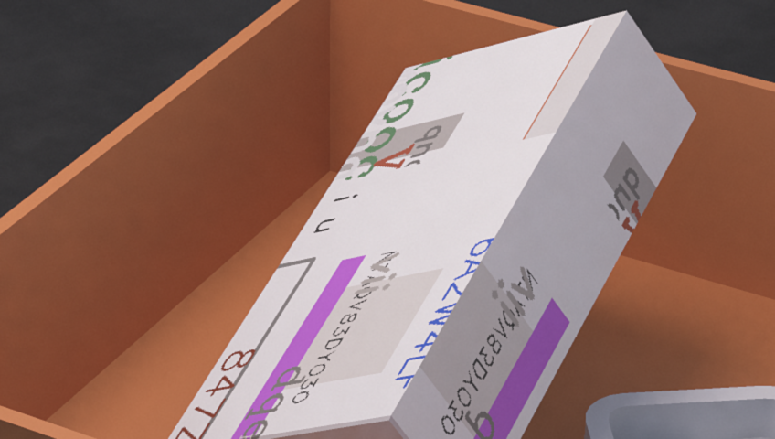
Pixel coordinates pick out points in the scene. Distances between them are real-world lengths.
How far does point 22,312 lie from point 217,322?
3.53 inches

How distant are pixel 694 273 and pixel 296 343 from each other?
0.183 m

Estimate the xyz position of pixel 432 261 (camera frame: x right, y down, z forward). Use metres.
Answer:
(0.012, 0.011, 0.813)

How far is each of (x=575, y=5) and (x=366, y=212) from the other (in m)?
0.288

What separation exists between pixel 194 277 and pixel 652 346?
14.4cm

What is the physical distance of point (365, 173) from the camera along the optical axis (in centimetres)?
87.8

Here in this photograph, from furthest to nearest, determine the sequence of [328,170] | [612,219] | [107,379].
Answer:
[328,170], [107,379], [612,219]

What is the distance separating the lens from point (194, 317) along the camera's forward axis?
3.070 ft

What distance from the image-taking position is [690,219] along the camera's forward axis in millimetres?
950

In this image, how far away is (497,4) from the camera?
1.124m

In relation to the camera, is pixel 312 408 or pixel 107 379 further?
pixel 107 379

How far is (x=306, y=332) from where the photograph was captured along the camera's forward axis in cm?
82.3

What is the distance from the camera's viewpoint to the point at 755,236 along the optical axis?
3.087ft

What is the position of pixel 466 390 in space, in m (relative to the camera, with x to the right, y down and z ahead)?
(0.020, 0.044, 0.785)

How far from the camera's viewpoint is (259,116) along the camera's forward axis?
95.8 centimetres

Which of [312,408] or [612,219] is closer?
[312,408]

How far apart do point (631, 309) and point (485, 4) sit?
0.215 metres

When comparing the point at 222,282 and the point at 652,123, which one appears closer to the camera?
the point at 652,123

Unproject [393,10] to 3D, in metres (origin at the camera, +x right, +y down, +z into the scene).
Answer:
(0.002, -0.066, 0.970)

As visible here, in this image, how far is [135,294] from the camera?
36.08 inches

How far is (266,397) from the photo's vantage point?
808 millimetres

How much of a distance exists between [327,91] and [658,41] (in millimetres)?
159

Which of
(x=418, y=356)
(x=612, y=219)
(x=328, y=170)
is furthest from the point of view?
(x=328, y=170)
